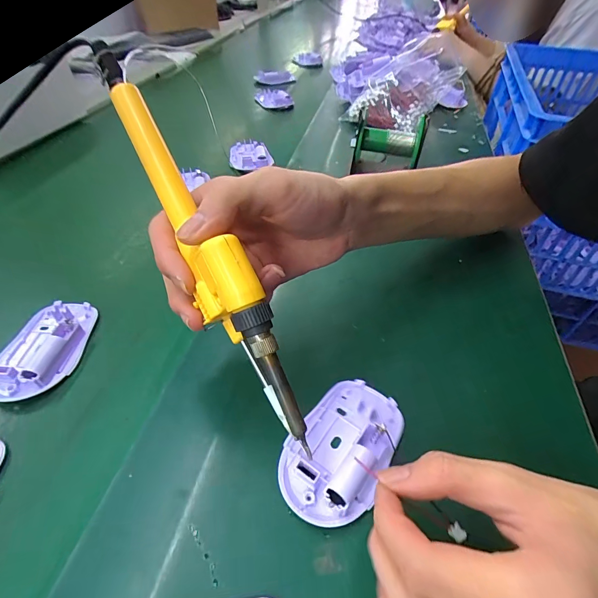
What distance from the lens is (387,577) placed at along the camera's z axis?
148 mm

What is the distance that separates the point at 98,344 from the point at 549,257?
67.5cm

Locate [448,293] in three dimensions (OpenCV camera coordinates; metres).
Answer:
(0.147, -0.005, 0.348)

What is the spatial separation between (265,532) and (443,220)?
26.3 centimetres

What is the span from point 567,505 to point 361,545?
0.104m

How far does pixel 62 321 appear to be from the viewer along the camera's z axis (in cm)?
29.0

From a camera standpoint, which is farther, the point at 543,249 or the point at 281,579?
the point at 543,249

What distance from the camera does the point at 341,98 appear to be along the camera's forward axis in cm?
67.0

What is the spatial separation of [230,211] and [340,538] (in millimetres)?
188

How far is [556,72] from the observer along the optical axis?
72.8 centimetres

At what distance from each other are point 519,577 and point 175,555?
163mm

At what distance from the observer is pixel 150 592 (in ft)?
0.589

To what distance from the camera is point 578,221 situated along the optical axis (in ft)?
0.987

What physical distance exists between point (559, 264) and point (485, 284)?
360 mm

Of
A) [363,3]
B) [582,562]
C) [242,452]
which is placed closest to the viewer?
[582,562]

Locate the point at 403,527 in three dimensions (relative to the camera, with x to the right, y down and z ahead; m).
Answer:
(0.044, 0.096, 0.149)

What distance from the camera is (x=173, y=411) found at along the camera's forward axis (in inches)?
9.78

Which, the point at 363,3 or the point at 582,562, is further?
the point at 363,3

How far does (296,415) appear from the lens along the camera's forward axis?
6.82 inches

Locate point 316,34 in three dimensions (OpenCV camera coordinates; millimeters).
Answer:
(69, -1061, 1420)

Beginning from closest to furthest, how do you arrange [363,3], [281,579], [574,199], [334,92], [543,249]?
[281,579]
[574,199]
[543,249]
[334,92]
[363,3]

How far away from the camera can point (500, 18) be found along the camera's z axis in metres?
0.880

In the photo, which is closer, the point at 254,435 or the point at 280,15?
the point at 254,435
